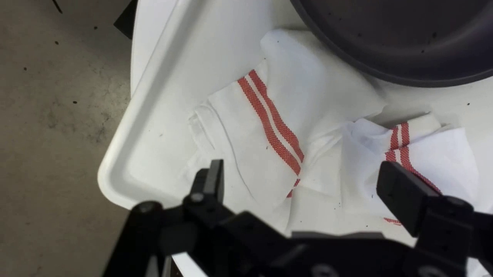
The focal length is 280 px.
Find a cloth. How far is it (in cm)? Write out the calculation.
Location: (266, 124)
Edges: (229, 85), (316, 158)
Apparent size = sqrt((316 - 229)^2 + (158 - 85)^2) = 114 px
Actual size ≈ 13.2 cm
Distance from the camera = focal length * actual size / apparent size = 280 * 13.2 / 114 = 32.4 cm
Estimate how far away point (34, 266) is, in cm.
116.9
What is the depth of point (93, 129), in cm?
105.8
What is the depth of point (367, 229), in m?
0.357
